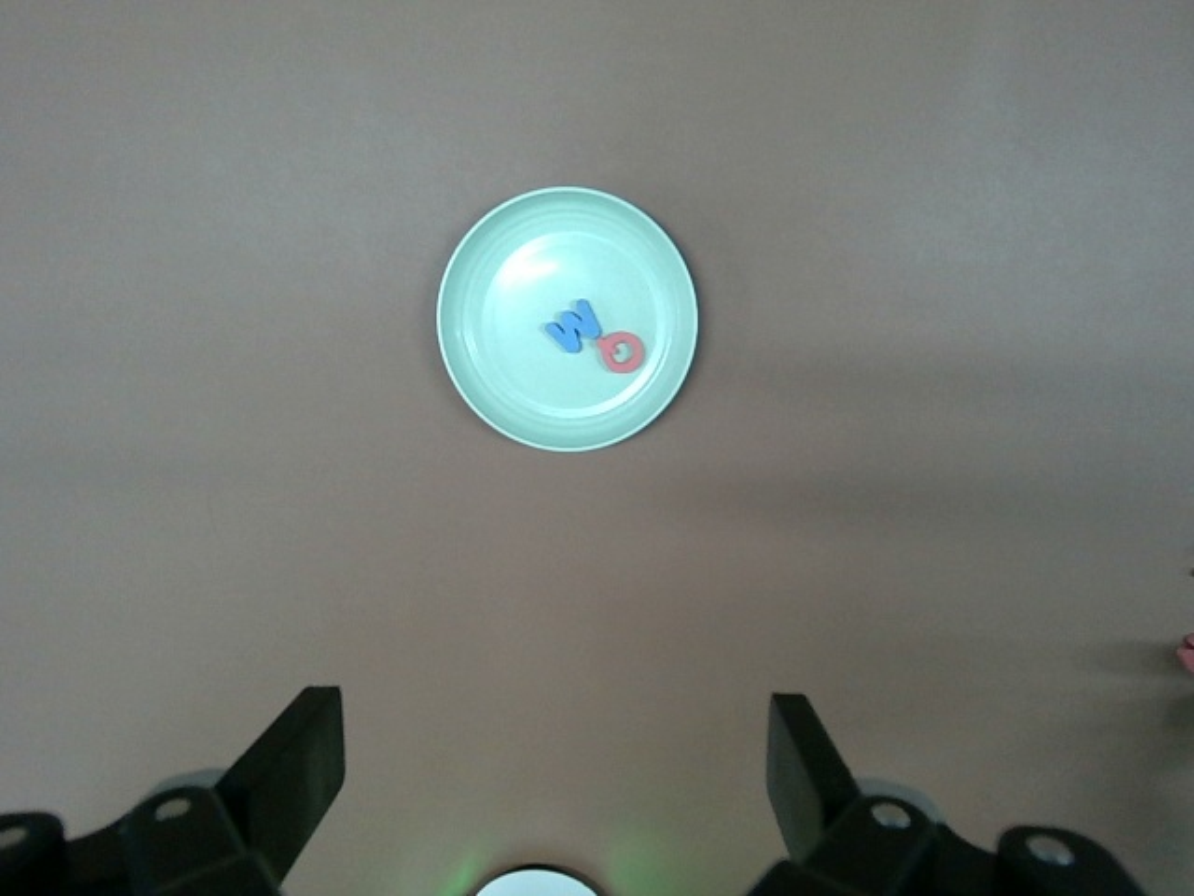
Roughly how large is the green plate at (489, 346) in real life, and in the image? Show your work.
Physical size ≈ 19.9 cm
Opposite edges: (568, 187), (568, 450)
Size in the image = 450 - 187 = 263 px
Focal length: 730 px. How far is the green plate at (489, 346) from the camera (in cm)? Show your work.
Distance from the camera = focal length × physical size / size in the image = 730 × 19.9 / 263 = 55.2 cm
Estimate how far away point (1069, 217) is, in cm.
55.0
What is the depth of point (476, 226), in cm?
53.3
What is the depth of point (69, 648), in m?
0.656
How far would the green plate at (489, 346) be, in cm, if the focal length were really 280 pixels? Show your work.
Distance from the camera = focal length × physical size / size in the image = 280 × 19.9 / 263 = 21.2 cm
